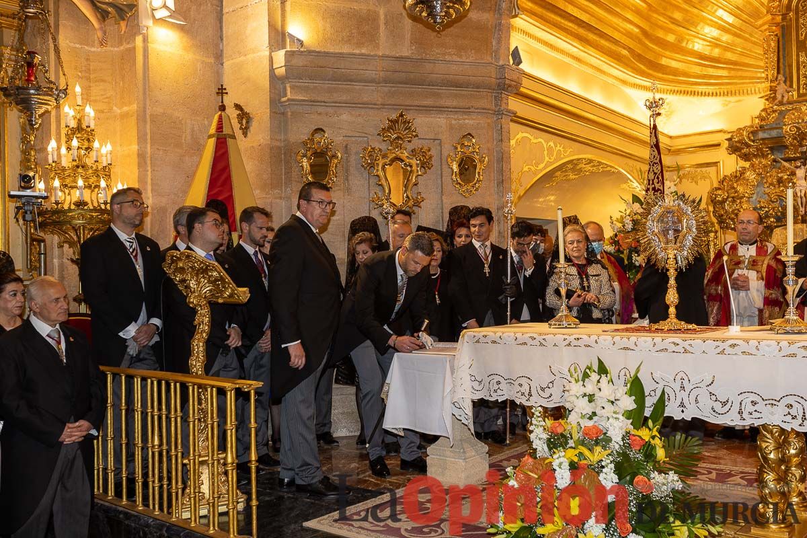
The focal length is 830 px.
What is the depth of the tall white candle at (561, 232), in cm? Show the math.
Endpoints: (559, 206), (562, 265)
Actual size ≈ 33.4 cm
Size in pixels = √((562 - 559)² + (265 - 206)²) = 59 px
Distance = focal length · actual size / size in pixels = 830 · 33.4 / 59 = 469.9 cm
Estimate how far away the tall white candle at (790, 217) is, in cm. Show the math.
Endpoints: (789, 186), (790, 255)
Actual size ≈ 32.8 cm
Size in pixels = √((790 - 789)² + (255 - 186)²) = 69 px
Distance = focal length · actual size / size in pixels = 830 · 32.8 / 69 = 394.6 cm
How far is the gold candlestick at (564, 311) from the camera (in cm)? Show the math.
Endpoints: (564, 263), (563, 328)
Actual size ≈ 37.9 cm
Size in pixels = √((564 - 563)² + (328 - 263)²) = 65 px
Distance = focal length · actual size / size in pixels = 830 · 37.9 / 65 = 484.0 cm
